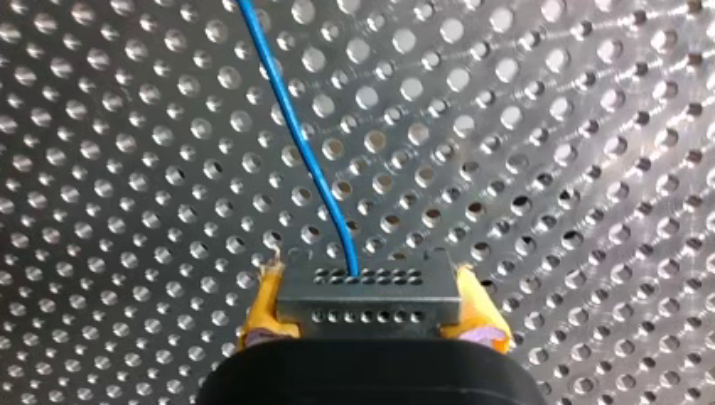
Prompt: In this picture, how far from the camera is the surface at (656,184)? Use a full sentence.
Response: The scene depth at the surface at (656,184) is 0.220 metres.

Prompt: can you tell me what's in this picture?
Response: a blue cable runs down to a grey metal piece with rows of holes, with yellow bits on either side and a black rounded shape below, all in front of shiny metal full of holes.

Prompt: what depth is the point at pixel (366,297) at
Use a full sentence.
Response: Relative to the camera, the point at pixel (366,297) sits at a depth of 0.113 metres.

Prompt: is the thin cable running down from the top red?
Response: no, it's blue

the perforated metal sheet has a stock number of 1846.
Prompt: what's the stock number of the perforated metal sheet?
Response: it's 1846

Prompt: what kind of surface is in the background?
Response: it's a shiny silver metal surface covered in round holes.

